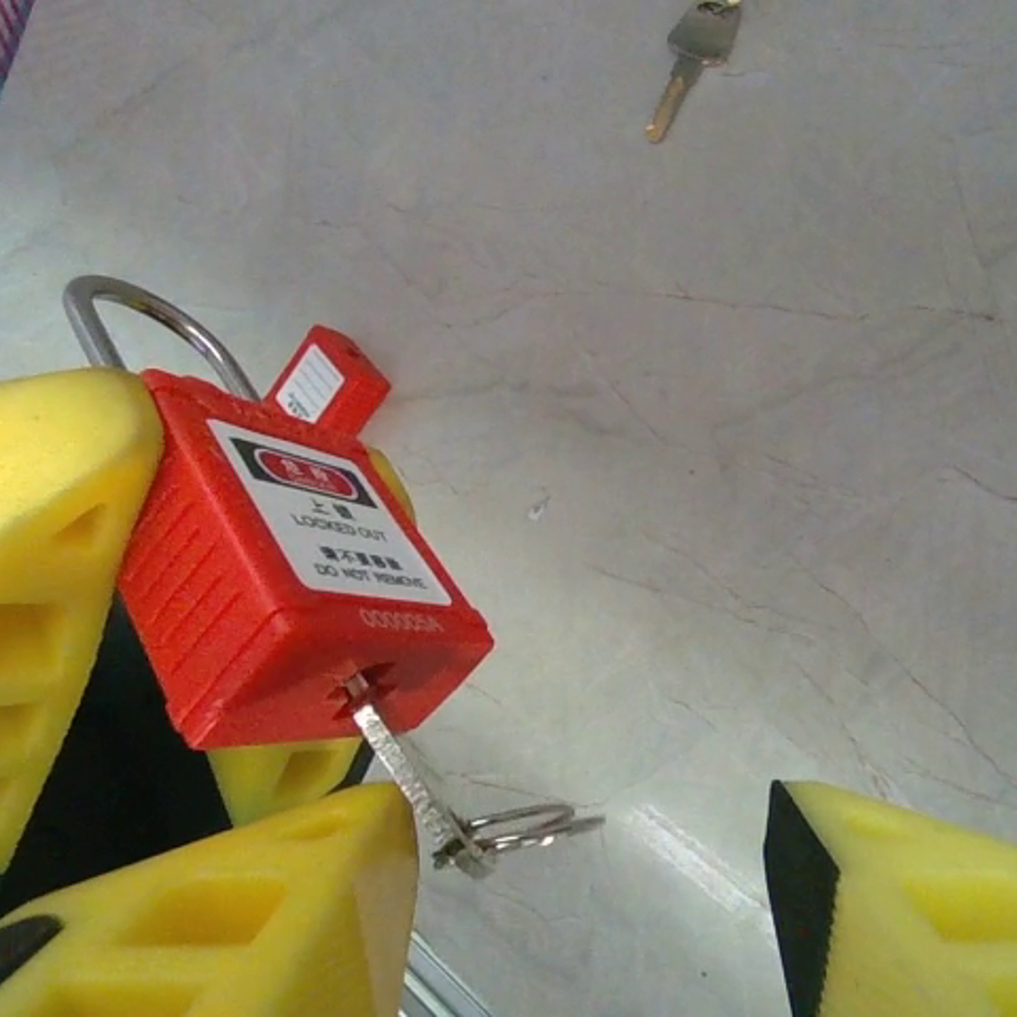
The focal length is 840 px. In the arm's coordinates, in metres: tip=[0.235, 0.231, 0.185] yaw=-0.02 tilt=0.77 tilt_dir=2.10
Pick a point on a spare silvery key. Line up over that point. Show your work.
Spare silvery key: at (691, 54)
Spot straight below the gripper: (856, 720)
Gap right in the picture ≈ -0.039 m
Gap up in the picture ≈ 0.230 m
Picture right, in the arm's axes = (cos(yaw), sin(yaw)) = (cos(-0.02), sin(-0.02)) = (1.000, -0.020)
Picture up, in the arm's axes = (-sin(yaw), cos(yaw)) = (0.020, 1.000)
Move = gap right * picture right + gap up * picture up = -0.039 * (1.000, -0.020) + 0.230 * (0.020, 1.000) = (-0.034, 0.231) m
Goal = tip + move = (0.235, 0.231) + (-0.034, 0.231) = (0.201, 0.462) m
Distance to move = sqrt((-0.034)^2 + 0.231^2) = 0.233 m
Lined up already (within 0.02 m)? 0.233 >= 0.02, so no
